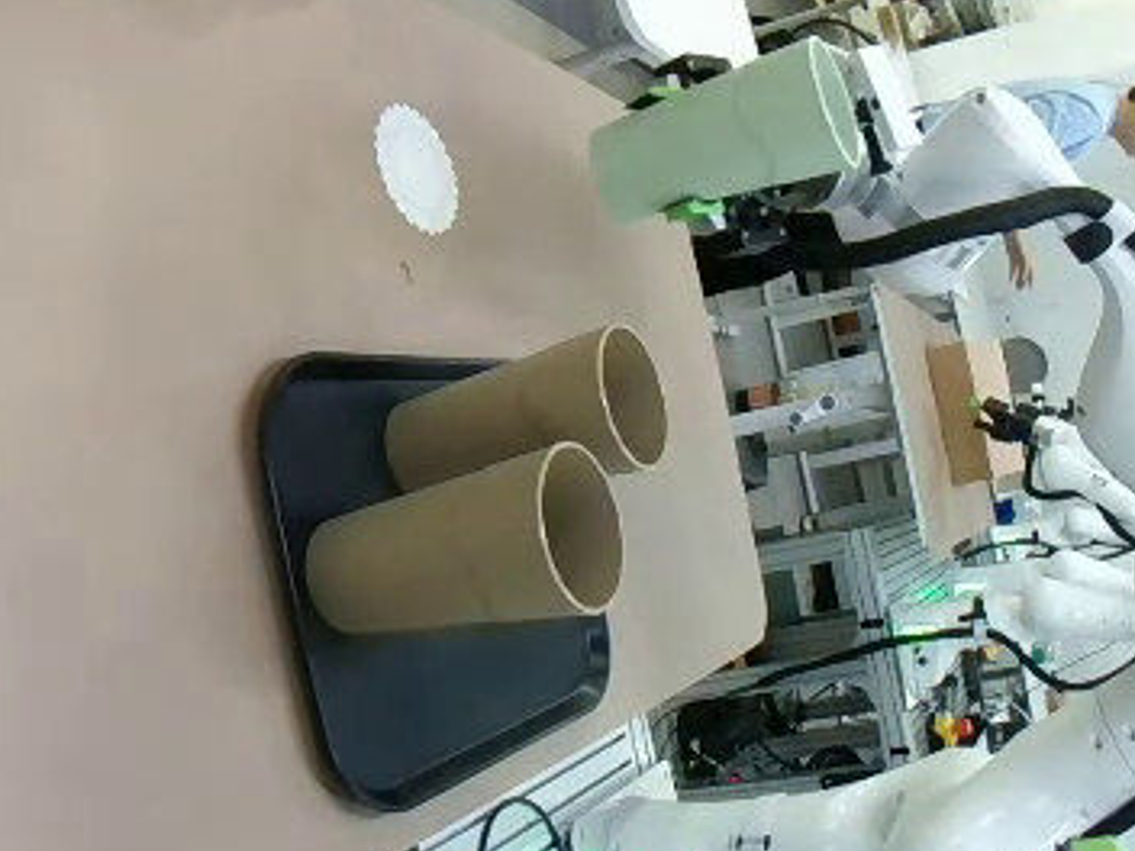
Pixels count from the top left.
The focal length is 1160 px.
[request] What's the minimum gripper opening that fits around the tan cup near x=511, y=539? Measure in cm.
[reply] 7.3 centimetres
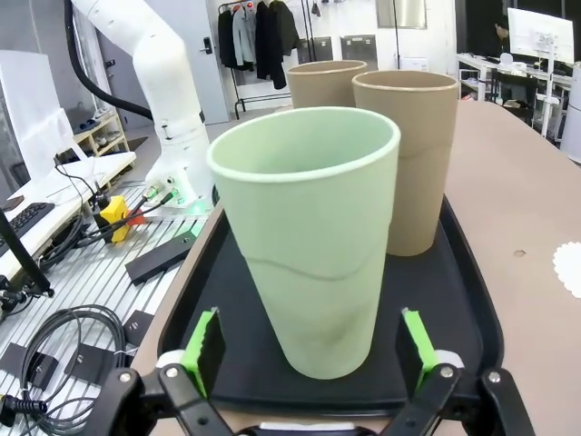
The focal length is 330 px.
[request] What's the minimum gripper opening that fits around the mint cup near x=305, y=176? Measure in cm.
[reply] 7.1 centimetres
